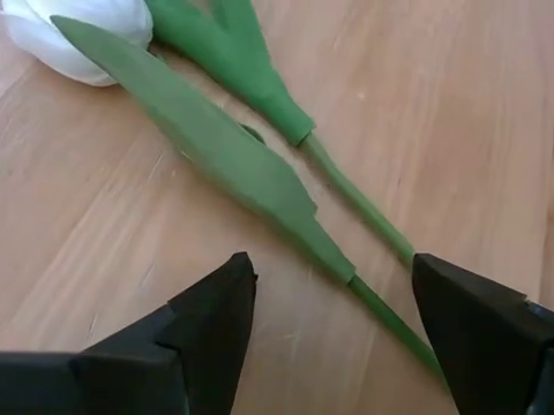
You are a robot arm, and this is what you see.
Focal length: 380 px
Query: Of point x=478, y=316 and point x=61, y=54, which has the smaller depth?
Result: Point x=478, y=316.
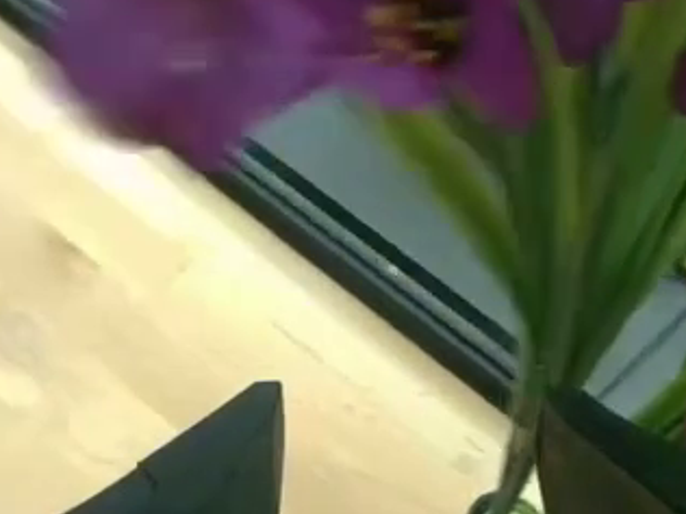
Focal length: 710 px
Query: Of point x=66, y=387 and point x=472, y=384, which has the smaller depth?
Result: Point x=66, y=387.
